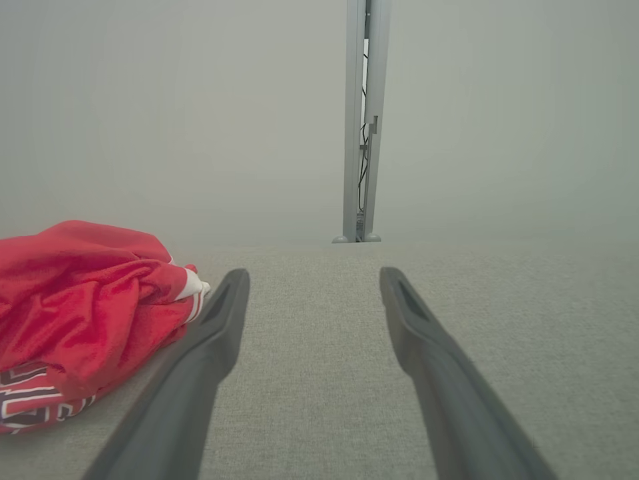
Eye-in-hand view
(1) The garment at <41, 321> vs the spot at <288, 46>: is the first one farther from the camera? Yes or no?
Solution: No.
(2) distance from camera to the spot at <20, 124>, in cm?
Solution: Roughly 60.4 cm.
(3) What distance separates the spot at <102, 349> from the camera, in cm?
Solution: Roughly 20.7 cm.
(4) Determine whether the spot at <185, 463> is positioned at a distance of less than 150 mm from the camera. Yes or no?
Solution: Yes.
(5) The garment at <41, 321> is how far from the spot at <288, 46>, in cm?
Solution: Roughly 55.4 cm.
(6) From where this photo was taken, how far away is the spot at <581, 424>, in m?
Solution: Roughly 0.205 m.
